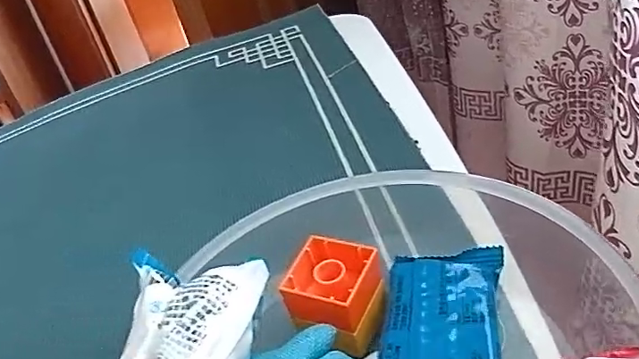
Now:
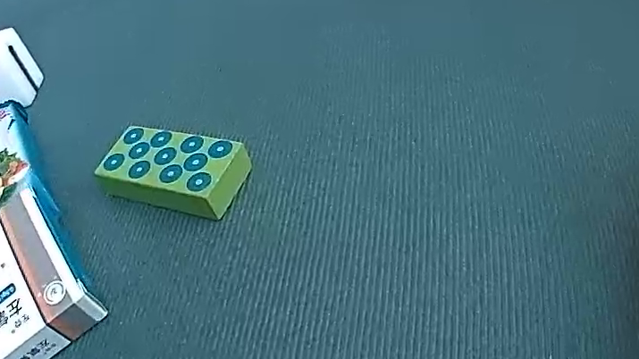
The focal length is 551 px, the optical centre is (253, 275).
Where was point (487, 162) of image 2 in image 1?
[54, 357]
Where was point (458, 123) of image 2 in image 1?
[46, 331]
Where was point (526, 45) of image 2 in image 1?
[109, 251]
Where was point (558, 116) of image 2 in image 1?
[108, 308]
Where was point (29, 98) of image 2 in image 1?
out of view
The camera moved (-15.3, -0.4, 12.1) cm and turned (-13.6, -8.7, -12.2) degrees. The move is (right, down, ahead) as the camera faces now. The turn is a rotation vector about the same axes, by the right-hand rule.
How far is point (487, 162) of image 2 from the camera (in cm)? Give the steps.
Match in image 1: (54, 357)
Lens distortion: too large to triangulate
Depth by eye ≈ 18.7 cm
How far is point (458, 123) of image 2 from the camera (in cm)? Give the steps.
Match in image 1: (46, 331)
Lens distortion: too large to triangulate
Depth by eye ≈ 20.1 cm
